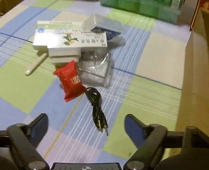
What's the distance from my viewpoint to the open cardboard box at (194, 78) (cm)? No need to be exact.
25 cm
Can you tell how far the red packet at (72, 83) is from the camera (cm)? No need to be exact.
30 cm
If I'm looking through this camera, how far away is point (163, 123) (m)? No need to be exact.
0.29 m
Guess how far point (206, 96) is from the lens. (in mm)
176 mm
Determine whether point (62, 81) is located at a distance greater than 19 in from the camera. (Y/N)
N
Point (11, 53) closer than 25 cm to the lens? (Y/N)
N
